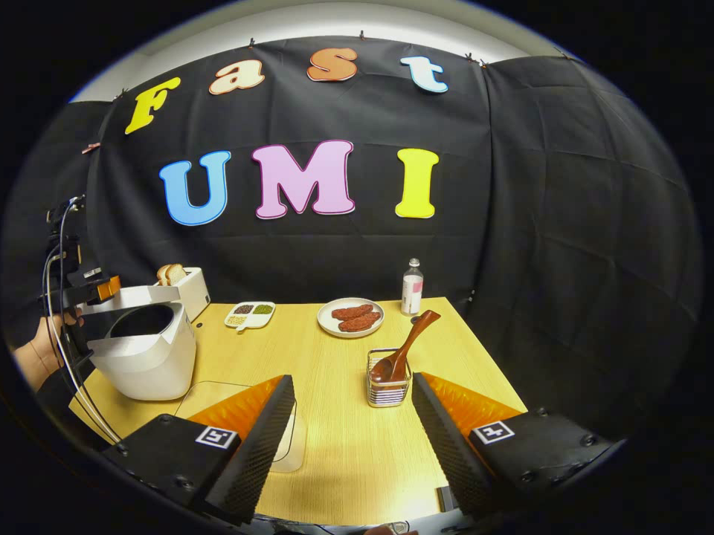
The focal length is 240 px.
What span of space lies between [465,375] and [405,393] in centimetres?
16.7

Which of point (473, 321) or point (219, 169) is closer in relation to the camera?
point (219, 169)

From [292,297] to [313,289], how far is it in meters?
0.10

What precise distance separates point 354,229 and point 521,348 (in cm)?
86.6

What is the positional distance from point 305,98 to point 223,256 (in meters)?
0.76

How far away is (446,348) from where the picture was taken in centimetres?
53.6

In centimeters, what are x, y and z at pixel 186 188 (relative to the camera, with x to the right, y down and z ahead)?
(-64.4, -34.9, 68.3)

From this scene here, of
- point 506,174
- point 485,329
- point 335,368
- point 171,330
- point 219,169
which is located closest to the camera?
point 171,330

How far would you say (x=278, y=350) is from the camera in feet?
1.82

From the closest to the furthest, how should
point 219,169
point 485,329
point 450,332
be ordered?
point 450,332, point 219,169, point 485,329

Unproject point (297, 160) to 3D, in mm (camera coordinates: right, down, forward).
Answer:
(-203, -424, 735)

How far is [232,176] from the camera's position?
710mm

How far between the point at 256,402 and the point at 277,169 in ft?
2.70

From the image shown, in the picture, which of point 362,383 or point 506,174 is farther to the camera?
point 506,174

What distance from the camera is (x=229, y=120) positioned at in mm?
620

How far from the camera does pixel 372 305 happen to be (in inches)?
29.26

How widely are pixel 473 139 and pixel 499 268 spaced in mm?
647

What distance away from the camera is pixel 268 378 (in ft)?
1.48

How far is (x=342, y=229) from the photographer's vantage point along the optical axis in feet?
2.77

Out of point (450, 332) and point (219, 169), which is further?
point (219, 169)

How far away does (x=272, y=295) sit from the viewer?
90.0 centimetres

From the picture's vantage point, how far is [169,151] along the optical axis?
0.61 m

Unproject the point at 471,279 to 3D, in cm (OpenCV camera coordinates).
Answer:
(52.6, 6.1, 99.7)
